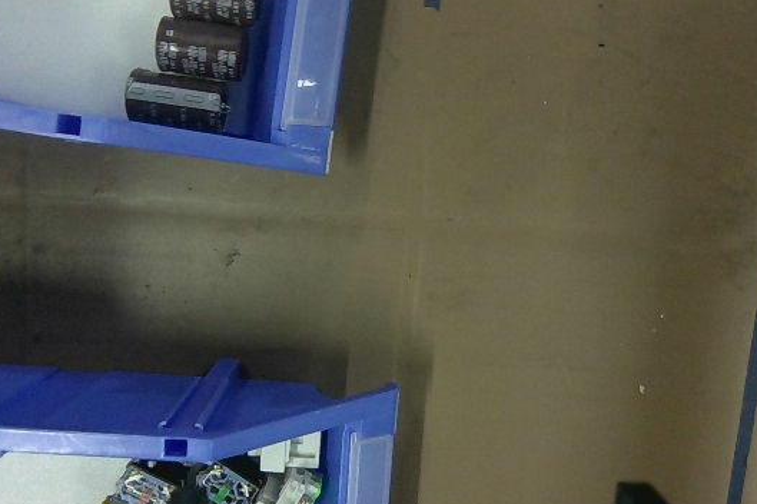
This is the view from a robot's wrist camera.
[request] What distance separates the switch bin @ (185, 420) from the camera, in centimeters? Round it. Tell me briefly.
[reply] The range from the camera to the switch bin @ (185, 420) is 33 cm.
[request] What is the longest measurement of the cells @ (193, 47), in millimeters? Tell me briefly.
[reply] Along its longest axis, the cells @ (193, 47) measures 51 mm.
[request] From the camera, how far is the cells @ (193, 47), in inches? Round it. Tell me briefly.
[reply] Measured from the camera, the cells @ (193, 47) is 15 in away.
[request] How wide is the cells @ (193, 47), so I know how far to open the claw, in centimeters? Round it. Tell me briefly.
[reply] In reality, the cells @ (193, 47) is 3 cm wide.
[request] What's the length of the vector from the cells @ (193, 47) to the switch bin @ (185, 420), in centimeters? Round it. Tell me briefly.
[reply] From the cells @ (193, 47) to the switch bin @ (185, 420) it is 20 cm.
